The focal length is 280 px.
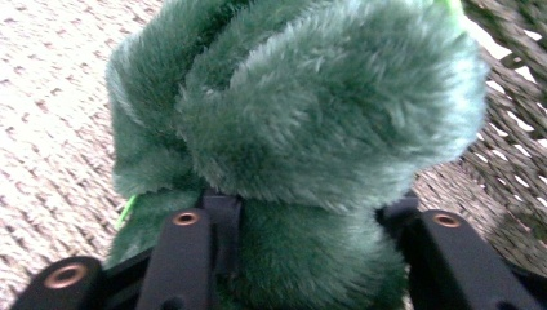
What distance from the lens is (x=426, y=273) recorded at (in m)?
0.062

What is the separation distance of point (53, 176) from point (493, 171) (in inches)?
8.67

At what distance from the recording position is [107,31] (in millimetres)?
157

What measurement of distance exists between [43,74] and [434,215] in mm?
199

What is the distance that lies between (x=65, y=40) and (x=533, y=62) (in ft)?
0.689

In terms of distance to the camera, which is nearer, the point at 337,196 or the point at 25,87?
the point at 337,196

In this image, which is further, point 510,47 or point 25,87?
point 25,87

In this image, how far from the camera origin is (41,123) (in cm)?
15.1

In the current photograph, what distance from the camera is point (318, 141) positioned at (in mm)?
72

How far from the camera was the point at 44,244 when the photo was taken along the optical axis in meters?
0.143

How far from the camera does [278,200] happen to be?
8.1cm

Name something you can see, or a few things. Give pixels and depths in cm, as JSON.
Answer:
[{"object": "basket wall", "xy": [510, 141], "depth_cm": 10.7}, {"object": "fluffy dark green plush toy", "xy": [310, 97], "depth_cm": 7.2}]

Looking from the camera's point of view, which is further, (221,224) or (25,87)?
(25,87)

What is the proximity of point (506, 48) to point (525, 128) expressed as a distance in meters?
0.034

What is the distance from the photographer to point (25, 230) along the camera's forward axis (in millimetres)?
144

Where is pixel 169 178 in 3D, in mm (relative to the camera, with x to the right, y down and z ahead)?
(-37, 9, 101)

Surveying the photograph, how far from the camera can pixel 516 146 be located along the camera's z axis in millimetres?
107

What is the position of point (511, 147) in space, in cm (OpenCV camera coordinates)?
(9.4, -0.3, 10.9)
